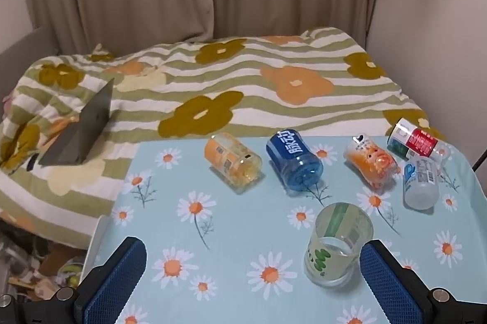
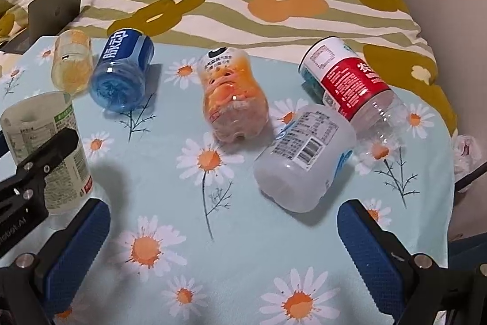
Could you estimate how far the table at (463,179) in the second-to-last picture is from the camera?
About 38.7 cm.
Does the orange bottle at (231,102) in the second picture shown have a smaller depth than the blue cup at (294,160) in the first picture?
Yes.
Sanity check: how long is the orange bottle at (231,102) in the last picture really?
About 9.6 cm.
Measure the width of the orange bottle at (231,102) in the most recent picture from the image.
About 5.4 cm.
